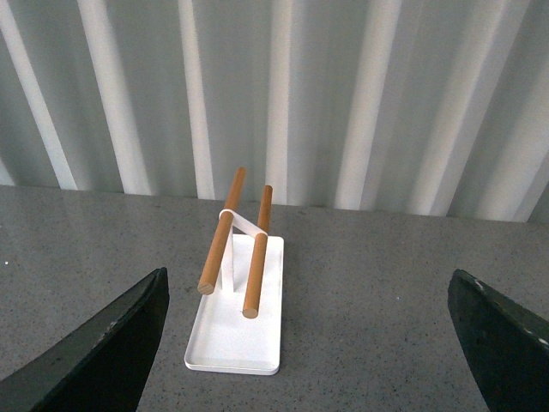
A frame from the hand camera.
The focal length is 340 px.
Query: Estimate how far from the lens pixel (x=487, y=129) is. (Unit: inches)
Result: 24.0 inches
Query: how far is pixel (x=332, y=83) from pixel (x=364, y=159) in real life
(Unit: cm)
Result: 14.7 centimetres
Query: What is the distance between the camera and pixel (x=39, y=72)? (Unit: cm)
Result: 57.1 centimetres
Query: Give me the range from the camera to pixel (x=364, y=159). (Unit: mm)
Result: 628 millimetres
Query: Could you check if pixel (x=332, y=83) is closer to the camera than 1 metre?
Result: Yes
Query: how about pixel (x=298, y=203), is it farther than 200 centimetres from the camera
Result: No
